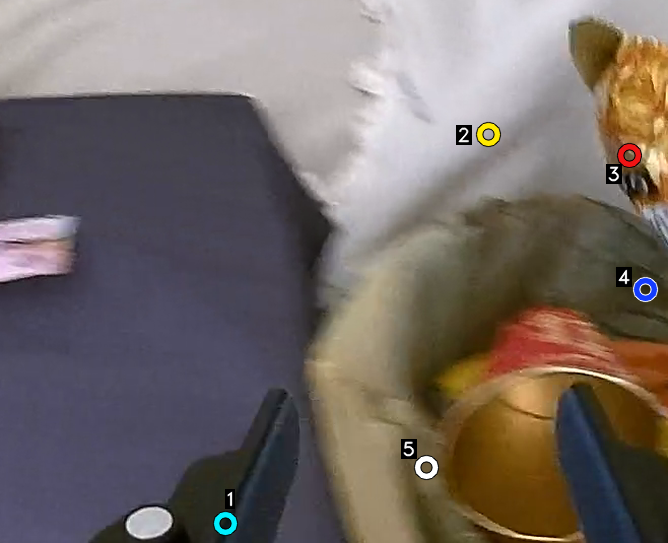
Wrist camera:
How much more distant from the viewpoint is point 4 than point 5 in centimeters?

approx. 10.4 cm

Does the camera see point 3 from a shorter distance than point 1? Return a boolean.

false

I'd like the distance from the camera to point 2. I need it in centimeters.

approx. 28.5 cm

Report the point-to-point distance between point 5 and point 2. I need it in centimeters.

approx. 16.0 cm

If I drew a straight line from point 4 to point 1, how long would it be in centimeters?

approx. 29.4 cm

